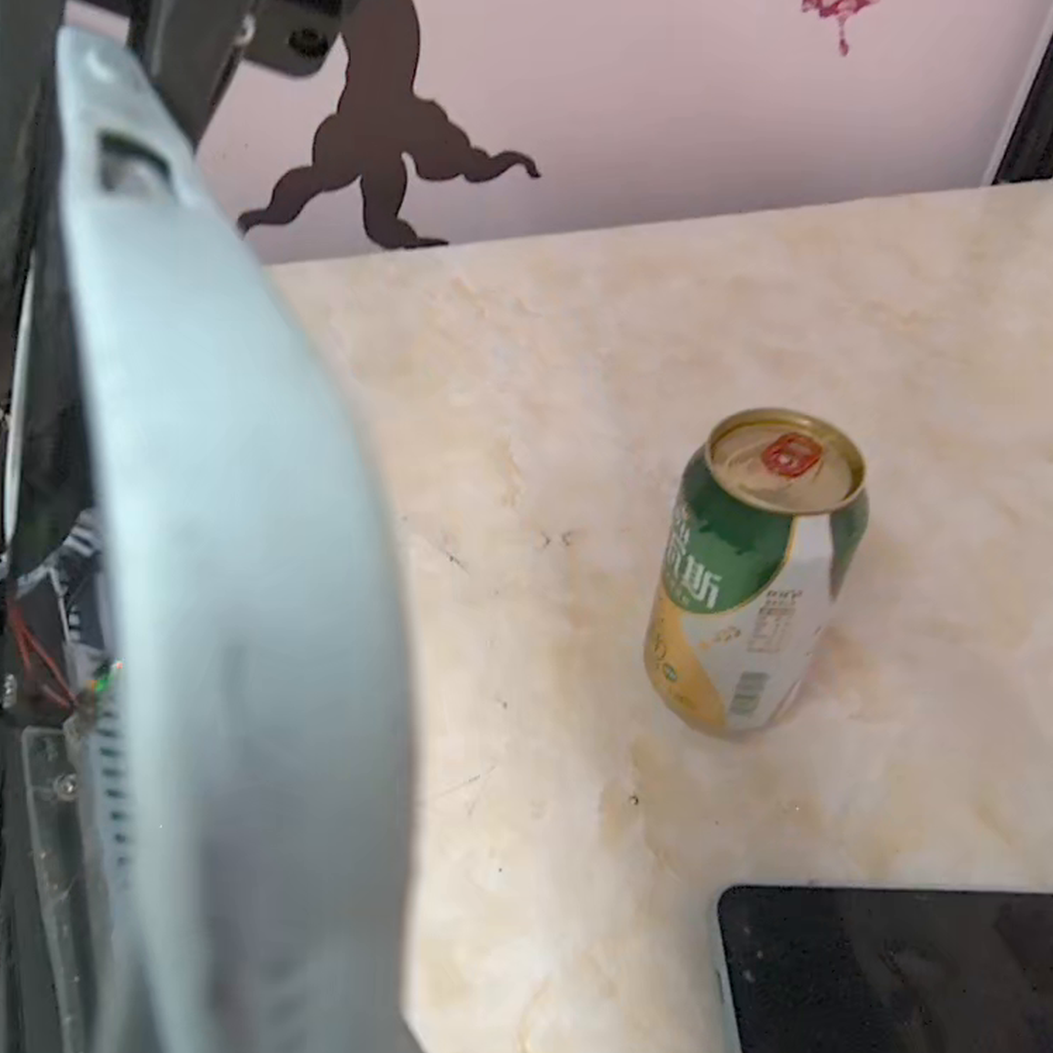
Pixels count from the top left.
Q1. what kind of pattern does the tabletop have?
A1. it has a cream and beige marbled pattern with some small dark marks.

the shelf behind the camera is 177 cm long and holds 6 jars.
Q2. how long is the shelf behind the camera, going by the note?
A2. the note says it's 177 cm long.

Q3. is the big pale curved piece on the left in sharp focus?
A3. no, it's pretty blurry.

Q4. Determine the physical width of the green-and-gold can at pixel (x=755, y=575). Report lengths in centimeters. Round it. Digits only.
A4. 6

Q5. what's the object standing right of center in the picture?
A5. it's a drink can with a red pull tab.

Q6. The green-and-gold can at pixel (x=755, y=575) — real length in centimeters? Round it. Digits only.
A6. 12

